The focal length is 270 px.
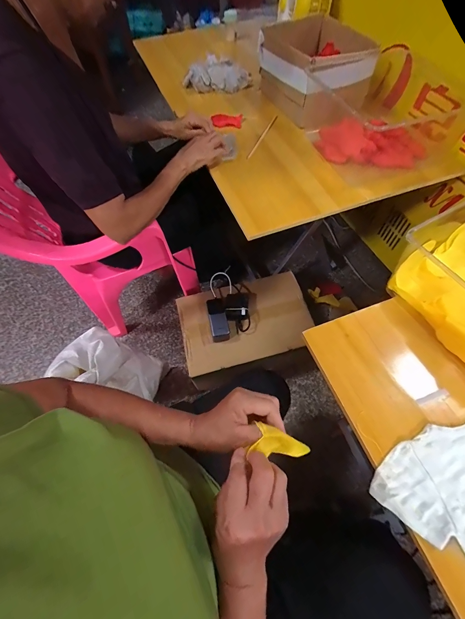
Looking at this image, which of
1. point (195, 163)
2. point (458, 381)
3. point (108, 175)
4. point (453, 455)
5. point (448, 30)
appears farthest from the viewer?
point (448, 30)

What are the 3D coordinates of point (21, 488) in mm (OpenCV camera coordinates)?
(-144, 123, 187)

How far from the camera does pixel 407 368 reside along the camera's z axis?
20.21 inches

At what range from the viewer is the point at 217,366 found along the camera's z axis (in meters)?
0.82

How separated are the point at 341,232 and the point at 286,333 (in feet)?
2.16

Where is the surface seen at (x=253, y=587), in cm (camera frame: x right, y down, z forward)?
(2.1, 28.2, 27.7)

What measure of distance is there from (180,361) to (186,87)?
0.97 metres

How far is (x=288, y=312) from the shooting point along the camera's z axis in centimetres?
87.3

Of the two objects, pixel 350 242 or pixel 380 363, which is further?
pixel 350 242

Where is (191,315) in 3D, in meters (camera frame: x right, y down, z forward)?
(-0.132, 0.021, 0.877)

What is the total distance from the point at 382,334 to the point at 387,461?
0.753 ft

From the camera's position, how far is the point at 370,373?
0.48 meters

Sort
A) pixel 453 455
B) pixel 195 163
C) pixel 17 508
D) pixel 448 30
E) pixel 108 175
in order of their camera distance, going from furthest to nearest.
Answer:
pixel 448 30 → pixel 108 175 → pixel 195 163 → pixel 453 455 → pixel 17 508

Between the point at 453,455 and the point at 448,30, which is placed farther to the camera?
the point at 448,30

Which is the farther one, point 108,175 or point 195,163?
point 108,175

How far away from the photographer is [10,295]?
3.794ft

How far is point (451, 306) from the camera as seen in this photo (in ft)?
1.66

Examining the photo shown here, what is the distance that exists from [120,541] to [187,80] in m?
1.20

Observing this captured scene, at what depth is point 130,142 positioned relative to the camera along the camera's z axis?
29.06 inches

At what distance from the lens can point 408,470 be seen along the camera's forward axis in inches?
15.78

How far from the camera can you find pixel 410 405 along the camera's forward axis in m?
0.45

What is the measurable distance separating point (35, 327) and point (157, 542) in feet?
3.75

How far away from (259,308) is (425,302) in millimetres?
463
